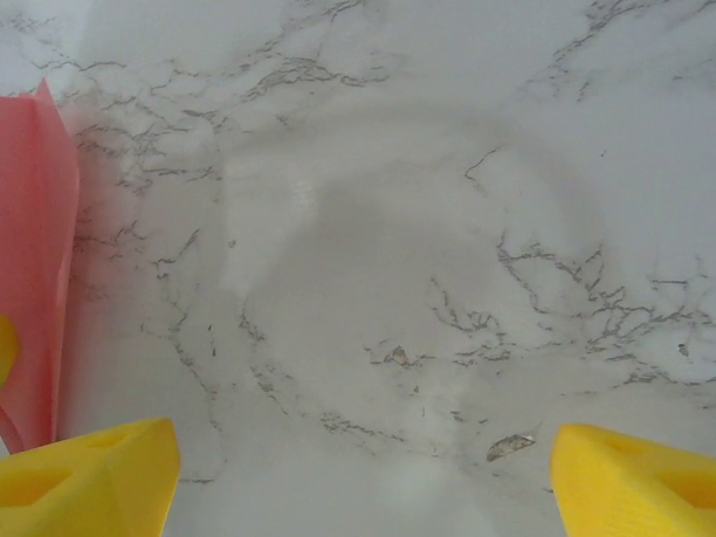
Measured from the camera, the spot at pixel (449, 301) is 15.0 cm away.
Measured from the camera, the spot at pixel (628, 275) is 12.9 cm away.
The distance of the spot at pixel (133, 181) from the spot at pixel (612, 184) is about 20.3 cm.
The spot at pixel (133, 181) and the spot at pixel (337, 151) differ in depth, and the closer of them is the spot at pixel (337, 151).
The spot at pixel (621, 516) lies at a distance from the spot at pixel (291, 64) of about 18.7 cm.
